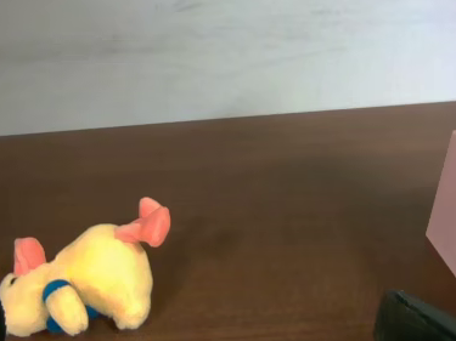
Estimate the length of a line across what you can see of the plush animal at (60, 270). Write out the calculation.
True size ≈ 11.6 cm
Endpoints: (5, 276), (147, 262)
Size in pixels = √((147 - 5)² + (276 - 262)²) = 143 px
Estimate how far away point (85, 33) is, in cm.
56.4
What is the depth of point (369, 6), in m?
0.532
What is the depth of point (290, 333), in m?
0.278
